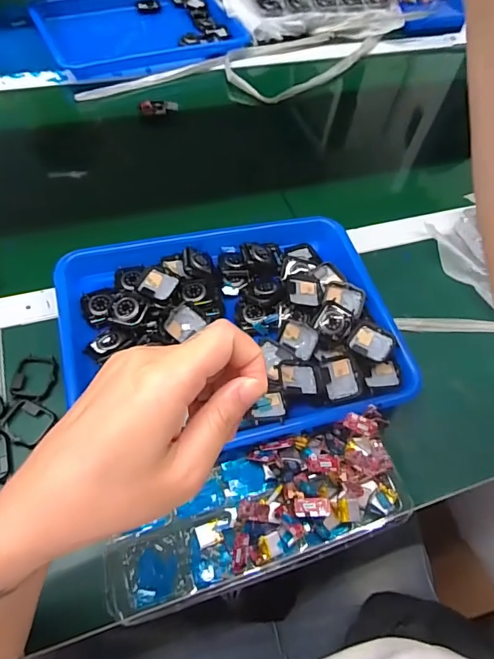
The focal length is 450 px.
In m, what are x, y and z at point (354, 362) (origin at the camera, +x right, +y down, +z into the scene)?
(0.102, 0.031, 0.429)

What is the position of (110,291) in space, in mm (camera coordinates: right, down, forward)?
(-140, -39, 467)

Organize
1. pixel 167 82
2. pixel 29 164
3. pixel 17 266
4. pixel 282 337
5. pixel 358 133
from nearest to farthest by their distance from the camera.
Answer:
pixel 282 337
pixel 17 266
pixel 167 82
pixel 29 164
pixel 358 133

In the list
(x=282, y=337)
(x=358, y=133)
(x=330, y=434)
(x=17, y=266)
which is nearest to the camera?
(x=330, y=434)

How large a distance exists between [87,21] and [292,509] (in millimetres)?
879

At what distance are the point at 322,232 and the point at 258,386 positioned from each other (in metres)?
0.354

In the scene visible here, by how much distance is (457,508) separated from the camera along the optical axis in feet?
2.625

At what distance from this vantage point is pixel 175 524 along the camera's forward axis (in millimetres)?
384

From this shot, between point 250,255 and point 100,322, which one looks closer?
point 100,322

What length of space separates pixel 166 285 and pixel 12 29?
2.162 feet

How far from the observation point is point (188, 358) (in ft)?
0.632

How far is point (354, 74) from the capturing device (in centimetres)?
161.3

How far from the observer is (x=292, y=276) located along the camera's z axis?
49.3cm

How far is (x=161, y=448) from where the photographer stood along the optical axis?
18.7cm

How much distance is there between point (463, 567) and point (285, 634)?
0.433m

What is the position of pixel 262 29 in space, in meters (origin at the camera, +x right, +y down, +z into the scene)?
(0.027, -0.510, 0.774)

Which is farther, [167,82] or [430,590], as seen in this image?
[167,82]

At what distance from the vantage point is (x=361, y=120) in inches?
67.33

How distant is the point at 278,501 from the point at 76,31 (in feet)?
2.807

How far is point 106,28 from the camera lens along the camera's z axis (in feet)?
2.725

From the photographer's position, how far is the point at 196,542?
38.0 centimetres

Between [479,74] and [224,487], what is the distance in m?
0.347

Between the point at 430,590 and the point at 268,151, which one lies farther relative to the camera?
the point at 268,151
